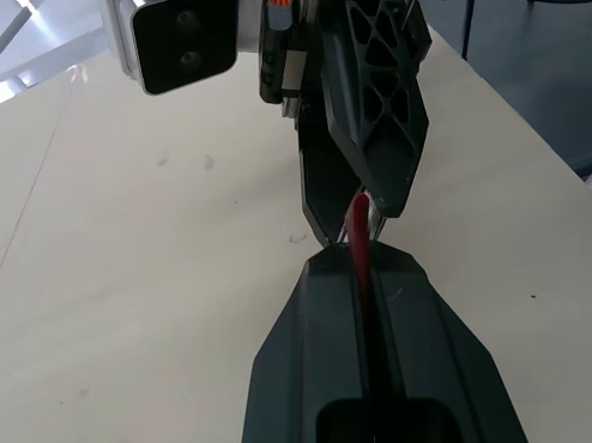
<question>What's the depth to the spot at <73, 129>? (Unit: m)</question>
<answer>~0.527m</answer>
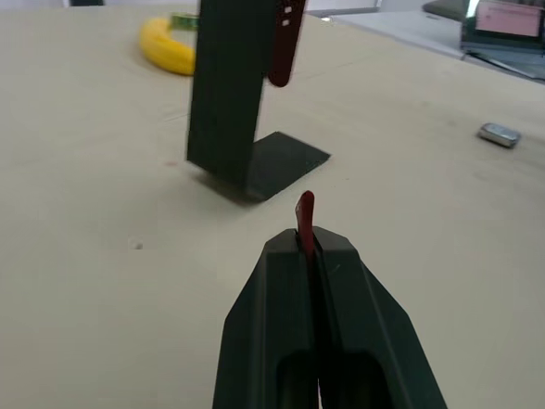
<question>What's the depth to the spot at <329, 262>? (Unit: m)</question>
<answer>~0.073m</answer>
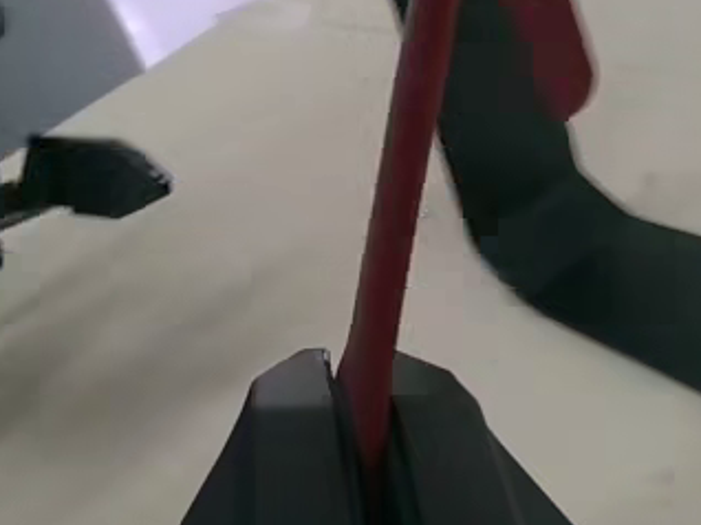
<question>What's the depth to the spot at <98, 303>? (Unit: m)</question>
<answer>~0.396m</answer>
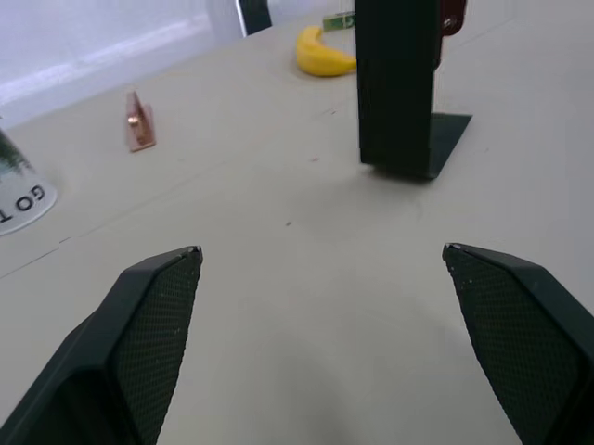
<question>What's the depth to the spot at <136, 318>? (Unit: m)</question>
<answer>~0.064m</answer>
